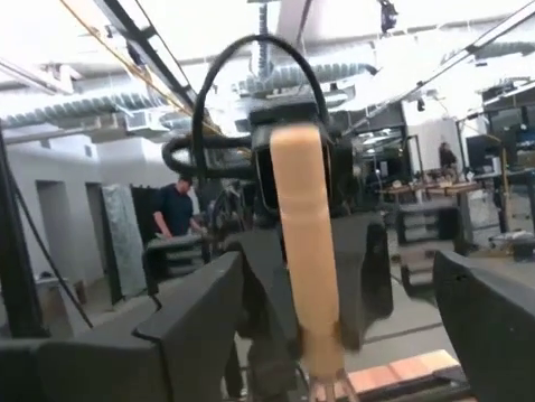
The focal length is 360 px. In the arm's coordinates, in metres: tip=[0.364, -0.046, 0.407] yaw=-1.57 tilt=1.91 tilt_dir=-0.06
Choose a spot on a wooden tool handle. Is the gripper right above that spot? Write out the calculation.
Wooden tool handle: at (294, 145)
Going straight down, the gripper lands at: (340, 265)
Gap right in the picture ≈ -0.008 m
Gap up in the picture ≈ 0.002 m
Picture right, in the arm's axes = (cos(yaw), sin(yaw)) = (cos(-1.57), sin(-1.57)) = (0.001, -1.000)
Picture up, in the arm's axes = (-sin(yaw), cos(yaw)) = (1.000, 0.001)
Move = gap right · picture right + gap up · picture up = -0.008 · (0.001, -1.000) + 0.002 · (1.000, 0.001) = (0.002, 0.008) m
New position = tip + move = (0.364, -0.046) + (0.002, 0.008) = (0.366, -0.038) m
Length of the move = √(0.002² + 0.008²) = 0.008 m
Lined up (within 0.02 m)? 0.008 < 0.02, so yes
